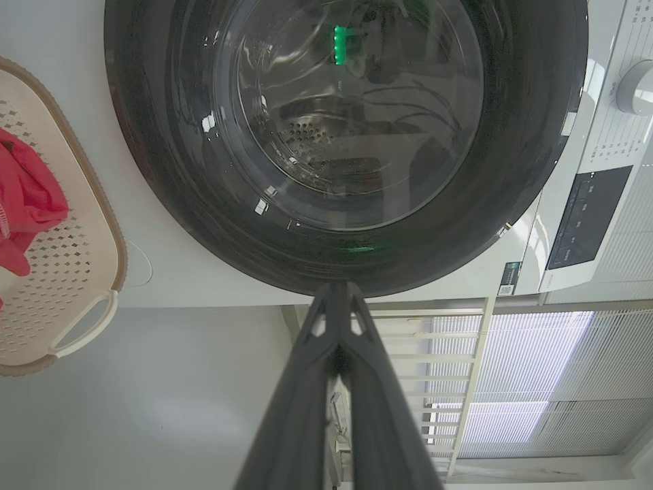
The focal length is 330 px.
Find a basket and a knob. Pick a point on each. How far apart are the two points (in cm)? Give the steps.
Basket: at (75, 254), depth ≈ 44.2 cm
Knob: at (647, 84), depth ≈ 33.8 cm
Difference in the image plane ≈ 70.8 cm
Depth difference = 44.2 - 33.8 = 10.4 cm
Straight-line distance = √(difference in the image plane² + depth difference²) = √(70.8² + 10.4²) = 71.6 cm
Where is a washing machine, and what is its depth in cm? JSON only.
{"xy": [332, 140], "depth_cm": 42.2}
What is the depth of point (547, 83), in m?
0.31
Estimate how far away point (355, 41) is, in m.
0.36
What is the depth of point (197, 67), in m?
0.35
